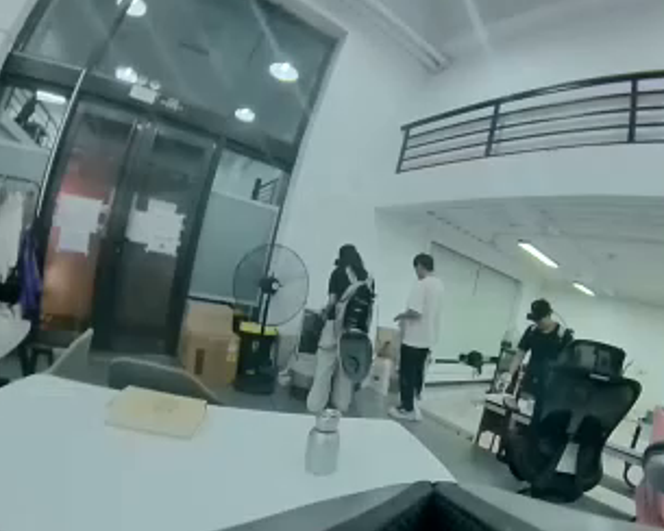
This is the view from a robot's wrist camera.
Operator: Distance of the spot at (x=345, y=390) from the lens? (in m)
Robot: 2.893 m
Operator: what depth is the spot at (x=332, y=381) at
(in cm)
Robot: 294.5 cm
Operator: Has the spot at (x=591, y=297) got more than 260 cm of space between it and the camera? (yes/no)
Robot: yes
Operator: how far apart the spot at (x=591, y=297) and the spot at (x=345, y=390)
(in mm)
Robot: 4349 mm
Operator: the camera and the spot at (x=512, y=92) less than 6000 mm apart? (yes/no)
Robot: yes
